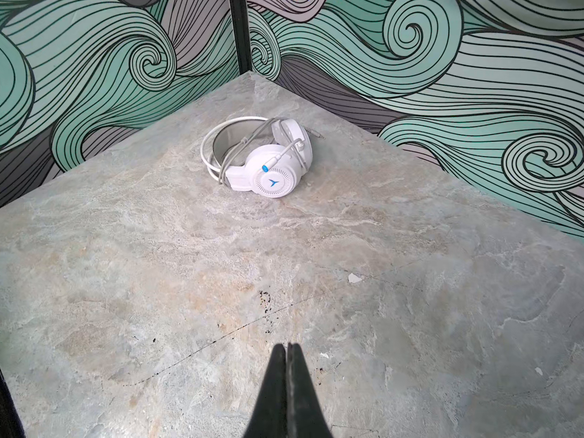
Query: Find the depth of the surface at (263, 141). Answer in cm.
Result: around 54.5 cm
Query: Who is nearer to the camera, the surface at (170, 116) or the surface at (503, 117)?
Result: the surface at (503, 117)
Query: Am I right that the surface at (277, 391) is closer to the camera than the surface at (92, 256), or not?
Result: yes
